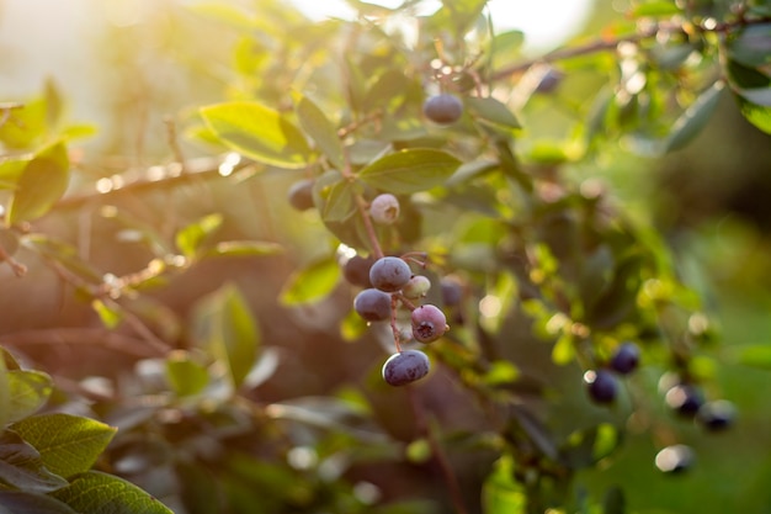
the cluster of blueberry @ 386,306 depth estimate = 36.0 centimeters
the point at 625,72 to the cluster of blueberry @ 386,306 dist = 19.6 centimeters
farther object (the small round fruit @ 405,367 | the green leaf @ 258,133) = the green leaf
